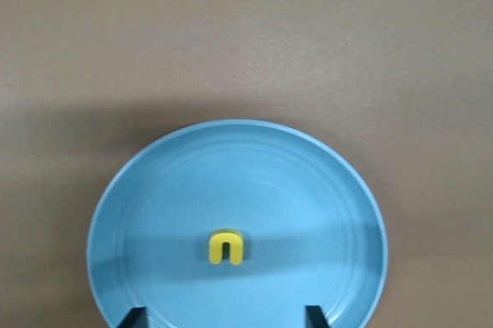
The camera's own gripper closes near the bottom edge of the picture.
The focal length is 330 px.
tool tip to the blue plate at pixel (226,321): 3.6 inches
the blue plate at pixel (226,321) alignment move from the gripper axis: left 0.2 inches; down 1.8 inches
